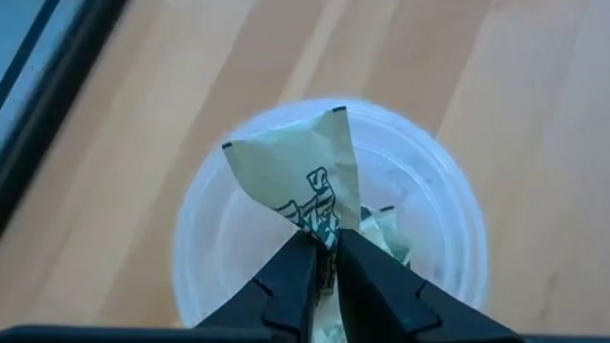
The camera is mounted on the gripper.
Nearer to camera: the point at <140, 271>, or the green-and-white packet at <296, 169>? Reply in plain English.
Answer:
The green-and-white packet at <296, 169> is nearer the lens.
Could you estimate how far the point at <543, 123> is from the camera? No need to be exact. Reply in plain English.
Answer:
9 inches from the camera.
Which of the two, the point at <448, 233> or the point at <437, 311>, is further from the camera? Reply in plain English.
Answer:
The point at <448, 233>, it's more distant.
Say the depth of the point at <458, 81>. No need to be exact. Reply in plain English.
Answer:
It's about 9 inches away.
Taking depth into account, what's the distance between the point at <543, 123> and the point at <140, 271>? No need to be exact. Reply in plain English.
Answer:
~9 inches
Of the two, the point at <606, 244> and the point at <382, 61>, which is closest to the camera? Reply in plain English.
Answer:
The nearer one is the point at <606, 244>.
